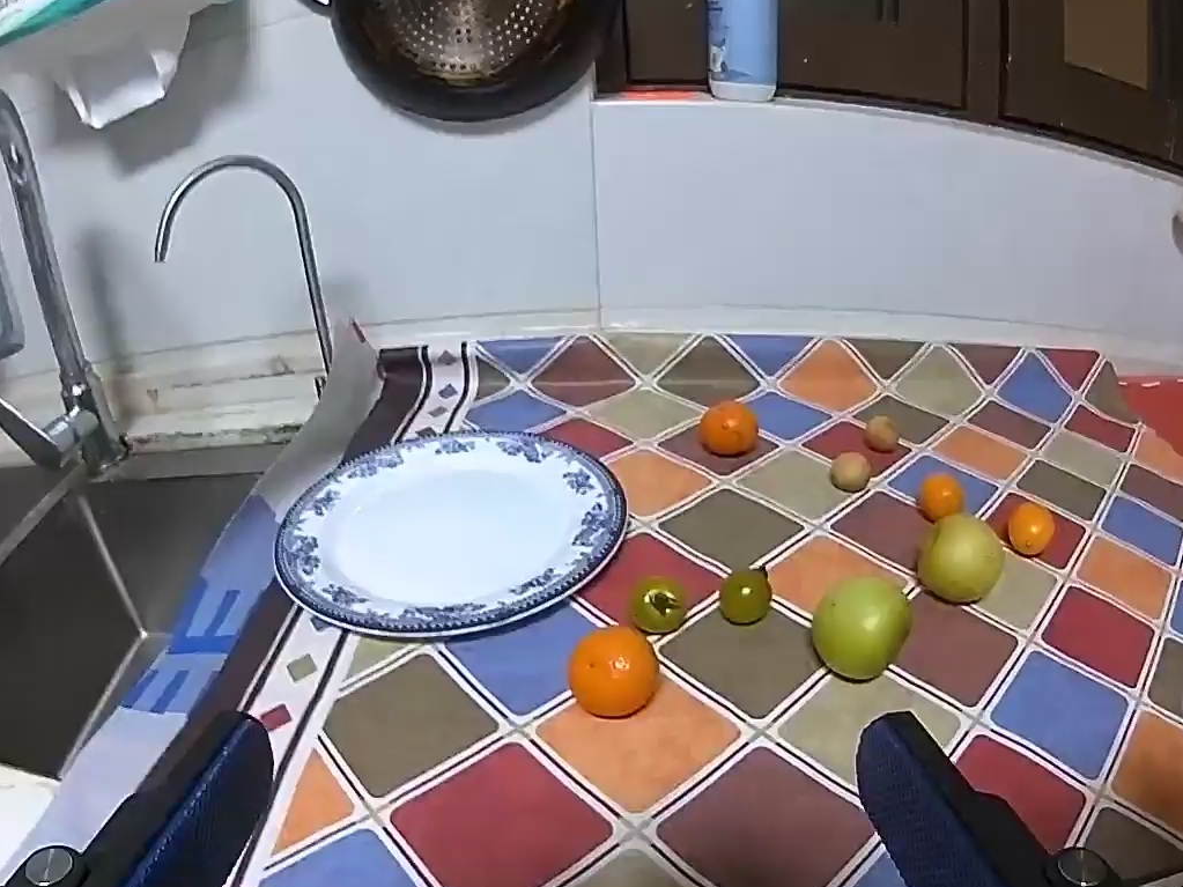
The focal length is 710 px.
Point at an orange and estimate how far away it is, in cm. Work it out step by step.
Location: (614, 671)
Edges: (573, 693), (654, 652)
Size in the image = sqrt((654 - 573)**2 + (693 - 652)**2) = 91 px
True size ~ 4.0 cm
Distance from the camera = focal length * true size / size in the image = 710 * 4.0 / 91 = 31.2 cm
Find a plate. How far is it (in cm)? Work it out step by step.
Location: (441, 536)
Edges: (276, 545), (625, 525)
Size in the image = sqrt((625 - 276)**2 + (545 - 525)**2) = 350 px
True size ~ 21.7 cm
Distance from the camera = focal length * true size / size in the image = 710 * 21.7 / 350 = 44.0 cm
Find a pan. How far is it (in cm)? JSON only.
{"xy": [486, 29], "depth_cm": 44.2}
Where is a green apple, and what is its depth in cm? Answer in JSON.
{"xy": [864, 619], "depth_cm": 30.4}
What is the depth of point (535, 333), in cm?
61.4
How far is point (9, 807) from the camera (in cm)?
26.0
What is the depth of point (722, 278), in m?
0.594
